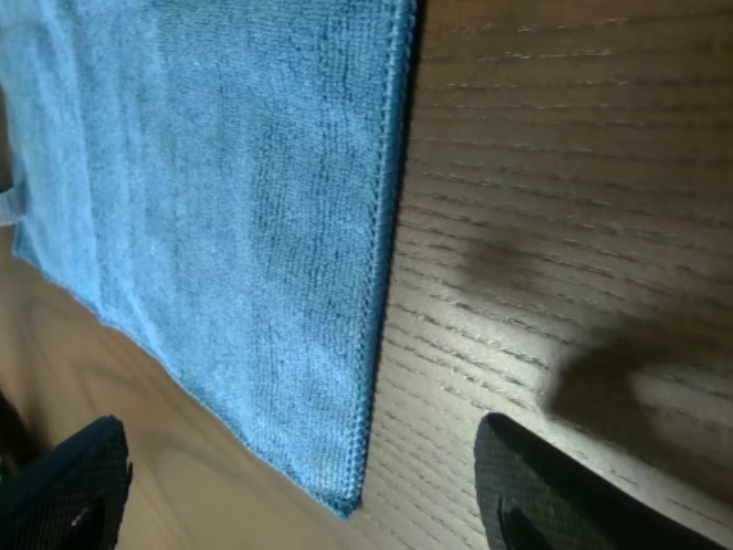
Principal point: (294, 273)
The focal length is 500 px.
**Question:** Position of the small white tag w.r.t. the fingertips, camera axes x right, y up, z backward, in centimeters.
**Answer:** -18.7, 7.7, -22.1

